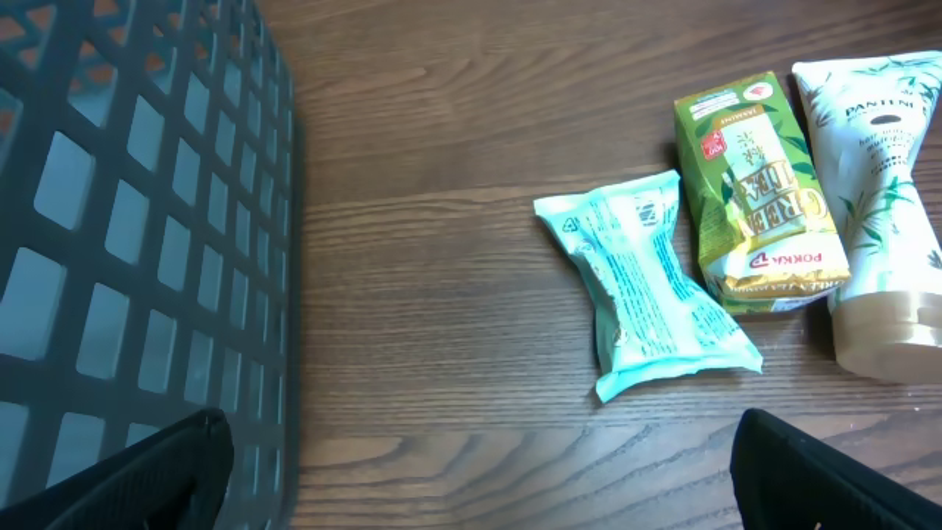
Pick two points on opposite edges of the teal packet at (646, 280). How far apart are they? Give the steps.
True span ≈ 11.3 cm
Opposite edges: (615, 186), (678, 374)
Span in the image = sqrt((678 - 615)^2 + (374 - 186)^2) = 198 px
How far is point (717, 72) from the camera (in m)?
0.343
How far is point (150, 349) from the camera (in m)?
0.153
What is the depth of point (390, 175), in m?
0.351
